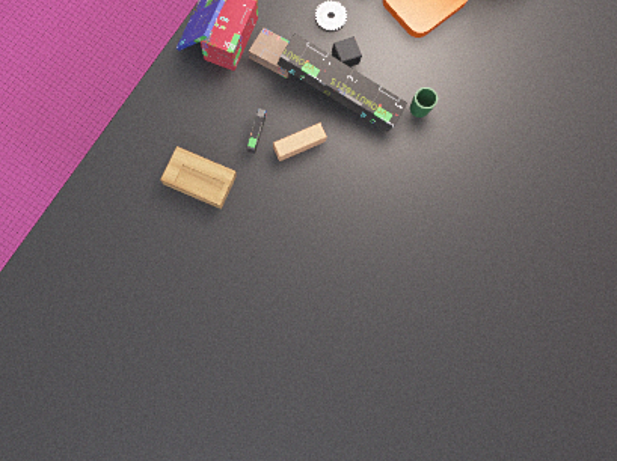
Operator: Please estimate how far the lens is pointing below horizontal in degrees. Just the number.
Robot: 80
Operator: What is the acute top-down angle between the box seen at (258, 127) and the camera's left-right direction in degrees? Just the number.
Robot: 75
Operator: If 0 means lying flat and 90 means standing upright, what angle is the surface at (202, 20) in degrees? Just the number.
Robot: 57
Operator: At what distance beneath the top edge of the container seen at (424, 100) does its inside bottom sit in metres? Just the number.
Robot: 0.038
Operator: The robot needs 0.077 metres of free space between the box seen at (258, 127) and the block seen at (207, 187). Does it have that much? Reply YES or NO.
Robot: NO
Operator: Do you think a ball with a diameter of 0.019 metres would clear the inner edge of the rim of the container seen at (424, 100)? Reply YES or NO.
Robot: YES
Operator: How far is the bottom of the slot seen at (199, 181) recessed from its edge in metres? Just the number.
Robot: 0.005
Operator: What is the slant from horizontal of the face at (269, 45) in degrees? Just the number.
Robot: 0
